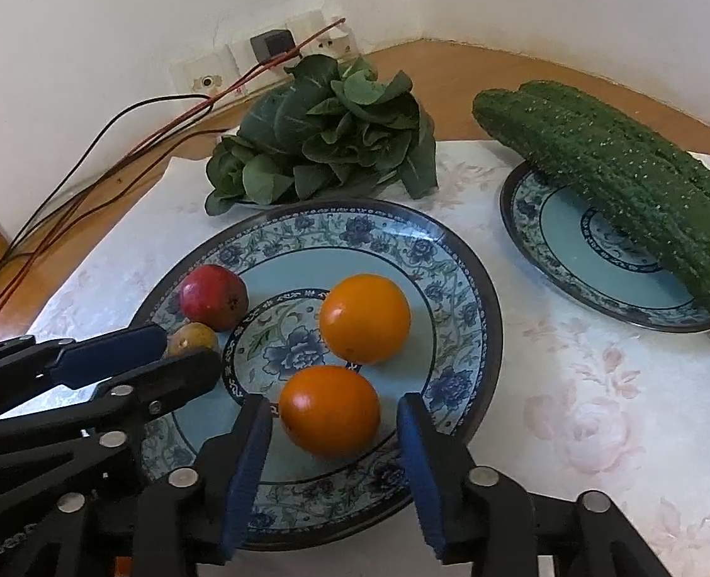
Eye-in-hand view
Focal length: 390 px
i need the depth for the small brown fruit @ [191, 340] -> 154 millimetres
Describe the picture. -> A black gripper reaches over a table with a floral cover, where fruit sits on a patterned plate near leafy greens and long green vegetables.
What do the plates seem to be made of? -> Glazed ceramic, it seems.
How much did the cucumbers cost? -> Can't tell from the photo.
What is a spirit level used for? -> It is used to check whether a surface is level or upright.
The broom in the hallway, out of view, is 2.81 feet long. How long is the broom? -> The broom is 2.81 feet long.
